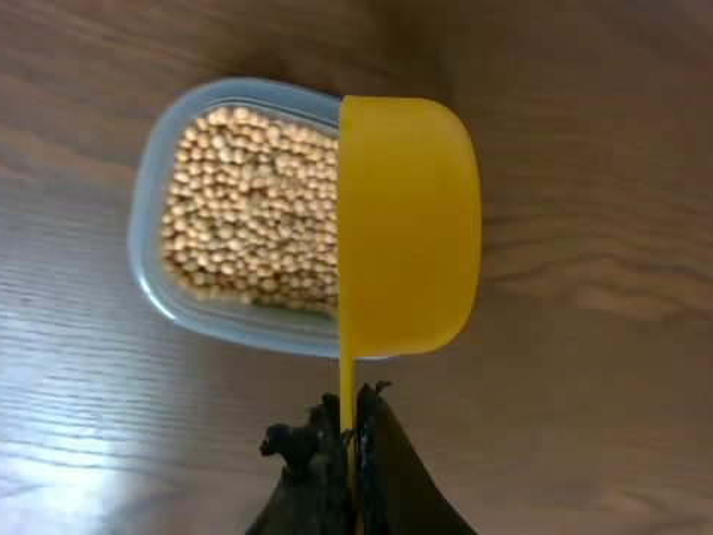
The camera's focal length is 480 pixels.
From the camera, how far is the surface at (698, 433)? Answer in cm. Leave out the unit.
Answer: 47.1
How distant is the surface at (248, 234) from the surface at (189, 69)? Answer in cm. Leave out the unit.
Answer: 10.0
Which of these is closer to the viewer: the surface at (248, 234) or the yellow scoop seen at (407, 223)?
Answer: yellow scoop seen at (407, 223)
How far off is the surface at (657, 64) from whoever took this picture? Answer in cm. Leave out the unit.
Answer: 35.9
Is the surface at (189, 69) nearer the camera than the surface at (630, 179), or is it the reverse?
Answer: surface at (189, 69)
how far away is the yellow scoop seen at (407, 223) from the surface at (630, 179)
Answer in cm. Leave out the unit.
Answer: 34.9
Report the depth value at the surface at (700, 259). Answer in cm. Leave out the unit.
Answer: 41.9
Estimate the camera's range to the surface at (633, 263). Answer in cm. Leave out the unit.
Answer: 39.6
